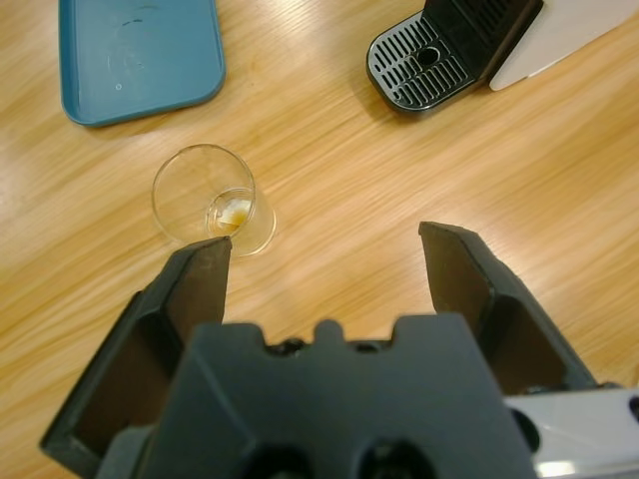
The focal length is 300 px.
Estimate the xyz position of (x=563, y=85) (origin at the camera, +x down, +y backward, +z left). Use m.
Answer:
(-0.167, -0.280, -0.229)

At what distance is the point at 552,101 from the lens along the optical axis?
0.916ft

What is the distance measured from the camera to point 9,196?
0.295 metres

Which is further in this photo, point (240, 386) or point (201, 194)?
point (201, 194)

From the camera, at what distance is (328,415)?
0.144ft

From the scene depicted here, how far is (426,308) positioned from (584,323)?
0.453 feet

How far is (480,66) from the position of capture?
248 millimetres

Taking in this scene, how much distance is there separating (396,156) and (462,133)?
0.066m

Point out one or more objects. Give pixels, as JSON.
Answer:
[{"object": "glass", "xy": [212, 200]}]

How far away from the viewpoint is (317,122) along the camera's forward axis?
28.8 centimetres

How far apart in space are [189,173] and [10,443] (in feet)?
1.061

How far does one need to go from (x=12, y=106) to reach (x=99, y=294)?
23.7 centimetres

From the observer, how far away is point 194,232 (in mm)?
280

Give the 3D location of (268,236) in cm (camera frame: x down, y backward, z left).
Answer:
(-2.0, -26.7, 5.3)

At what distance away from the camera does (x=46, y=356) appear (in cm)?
27.7

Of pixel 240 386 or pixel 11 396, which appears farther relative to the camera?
pixel 11 396

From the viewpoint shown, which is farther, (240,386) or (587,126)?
(587,126)

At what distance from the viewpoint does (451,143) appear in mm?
280
